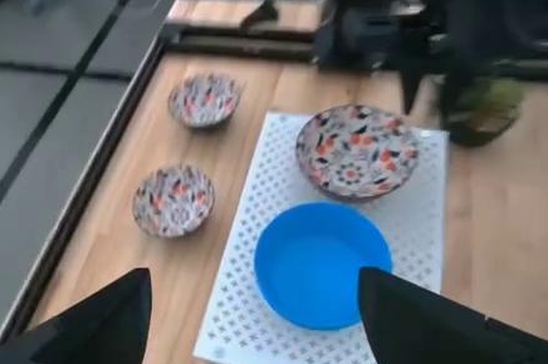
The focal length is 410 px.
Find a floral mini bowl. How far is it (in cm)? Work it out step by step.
Pixel: (175, 196)
Endpoints: (133, 202), (213, 202)
Apparent size = 213 - 133 = 80 px
Physical size: about 11.7 cm
Depth = focal length * physical size / apparent size = 410 * 11.7 / 80 = 60.0 cm
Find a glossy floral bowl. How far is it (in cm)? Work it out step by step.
Pixel: (357, 141)
Endpoints: (295, 151), (417, 151)
Apparent size = 417 - 295 = 122 px
Physical size: about 13.0 cm
Depth = focal length * physical size / apparent size = 410 * 13.0 / 122 = 43.7 cm
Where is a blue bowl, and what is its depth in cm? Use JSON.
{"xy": [321, 241], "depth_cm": 41.0}
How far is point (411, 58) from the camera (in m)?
0.36
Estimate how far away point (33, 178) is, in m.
1.91
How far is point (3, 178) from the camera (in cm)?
194.1
